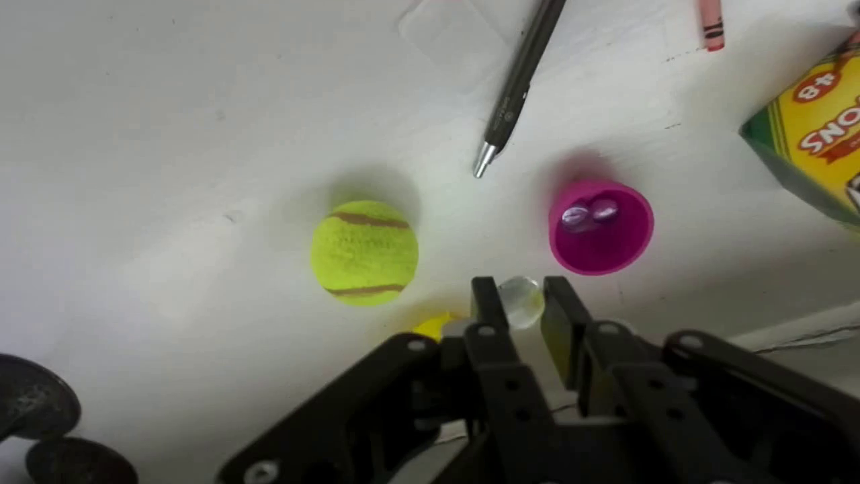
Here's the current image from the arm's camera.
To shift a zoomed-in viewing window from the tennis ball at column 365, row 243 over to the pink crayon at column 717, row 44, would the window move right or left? right
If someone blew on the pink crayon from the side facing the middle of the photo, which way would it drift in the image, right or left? right
